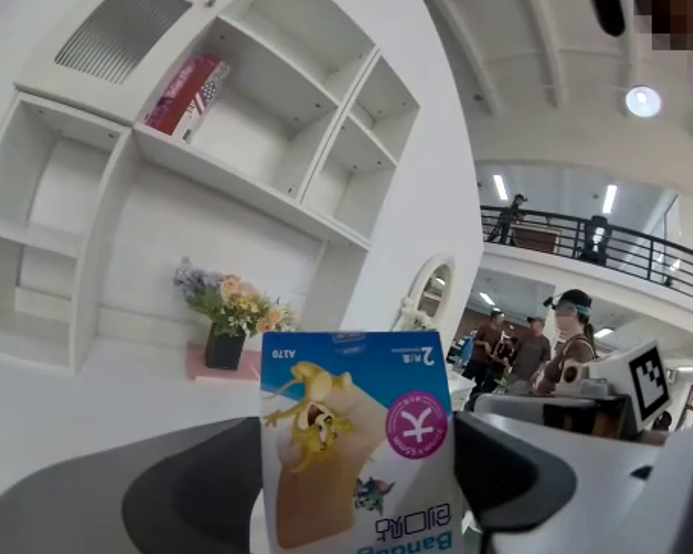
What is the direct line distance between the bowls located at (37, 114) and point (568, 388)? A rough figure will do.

I can't see the bowls here.

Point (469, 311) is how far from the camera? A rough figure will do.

Somewhere near 5.3 m.

